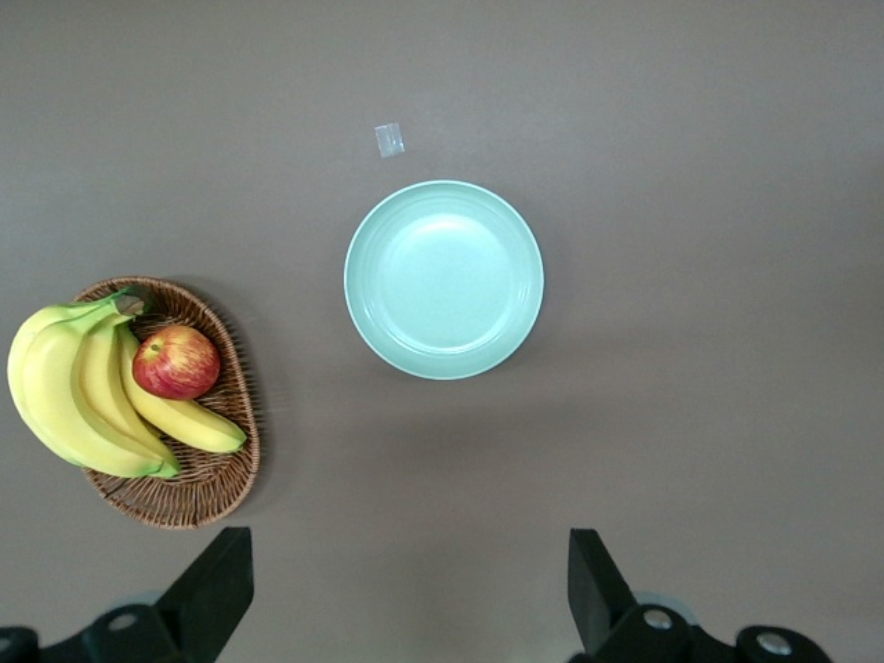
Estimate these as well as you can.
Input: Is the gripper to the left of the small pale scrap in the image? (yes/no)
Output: no
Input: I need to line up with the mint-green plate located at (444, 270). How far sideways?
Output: 0.7 centimetres to the right
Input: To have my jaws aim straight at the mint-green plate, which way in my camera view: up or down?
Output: up
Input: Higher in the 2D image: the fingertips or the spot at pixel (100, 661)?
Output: the fingertips
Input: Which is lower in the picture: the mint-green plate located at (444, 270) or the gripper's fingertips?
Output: the gripper's fingertips
